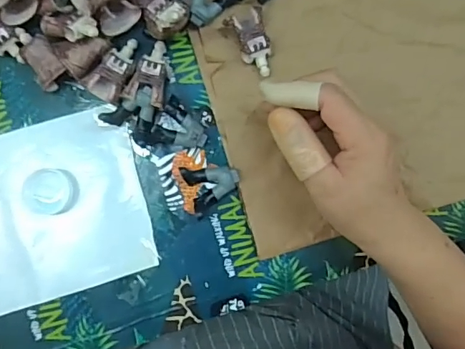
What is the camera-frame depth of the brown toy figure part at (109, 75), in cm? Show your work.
Edge pixels: (137, 42), (90, 93)
Physical span across the view ≈ 5.0 cm
Apparent span = sqrt((137 - 90)^2 + (93 - 42)^2) = 69 px
Focal length ≈ 450 px
Depth = focal length * physical span / apparent span = 450 * 5.0 / 69 = 32.6 cm
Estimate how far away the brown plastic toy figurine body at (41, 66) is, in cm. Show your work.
Edge pixels: (28, 42), (57, 88)
Physical span across the view ≈ 3.9 cm
Apparent span = sqrt((57 - 28)^2 + (88 - 42)^2) = 54 px
Depth = focal length * physical span / apparent span = 450 * 3.9 / 54 = 32.5 cm
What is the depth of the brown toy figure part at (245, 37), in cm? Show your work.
Edge pixels: (242, 5), (263, 78)
Physical span across the view ≈ 5.5 cm
Apparent span = sqrt((263 - 242)^2 + (78 - 5)^2) = 76 px
Depth = focal length * physical span / apparent span = 450 * 5.5 / 76 = 32.6 cm
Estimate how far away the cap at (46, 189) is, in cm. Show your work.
Edge pixels: (21, 191), (78, 191)
Physical span across the view ≈ 4.0 cm
Apparent span = 78 - 21 = 57 px
Depth = focal length * physical span / apparent span = 450 * 4.0 / 57 = 31.6 cm
